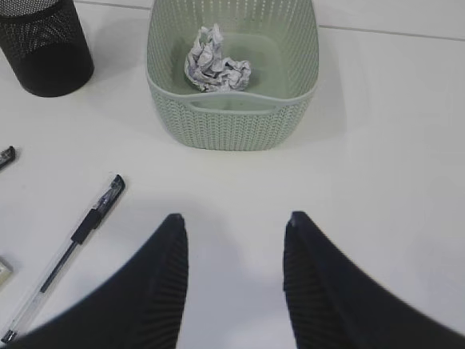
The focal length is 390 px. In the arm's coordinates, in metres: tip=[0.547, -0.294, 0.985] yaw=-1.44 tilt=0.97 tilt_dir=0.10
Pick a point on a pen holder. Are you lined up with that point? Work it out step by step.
Pen holder: pixel (45, 24)
Going straight down, the gripper lands at: (218, 315)
Gap right in the picture ≈ -0.157 m
Gap up in the picture ≈ 0.234 m
Picture right, in the arm's axes = (cos(yaw), sin(yaw)) = (cos(-1.44), sin(-1.44)) = (0.130, -0.991)
Picture up, in the arm's axes = (-sin(yaw), cos(yaw)) = (0.991, 0.130)
Move = gap right · picture right + gap up · picture up = -0.157 · (0.130, -0.991) + 0.234 · (0.991, 0.130) = (0.211, 0.186) m
Goal = tip + move = (0.547, -0.294) + (0.211, 0.186) = (0.758, -0.108) m
Length of the move = √(0.211² + 0.186²) = 0.281 m
Lined up (within 0.02 m)? 0.281 ≥ 0.02, so no
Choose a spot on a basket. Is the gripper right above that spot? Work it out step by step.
Basket: pixel (262, 10)
Going straight down, the gripper lands at: (218, 315)
Gap right in the picture ≈ 0.051 m
Gap up in the picture ≈ 0.335 m
Picture right, in the arm's axes = (cos(yaw), sin(yaw)) = (cos(-1.44), sin(-1.44)) = (0.130, -0.991)
Picture up, in the arm's axes = (-sin(yaw), cos(yaw)) = (0.991, 0.130)
Move = gap right · picture right + gap up · picture up = 0.051 · (0.130, -0.991) + 0.335 · (0.991, 0.130) = (0.339, -0.007) m
Goal = tip + move = (0.547, -0.294) + (0.339, -0.007) = (0.886, -0.301) m
Length of the move = √(0.339² + (-0.007)²) = 0.339 m
Lined up (within 0.02 m)? 0.339 ≥ 0.02, so no
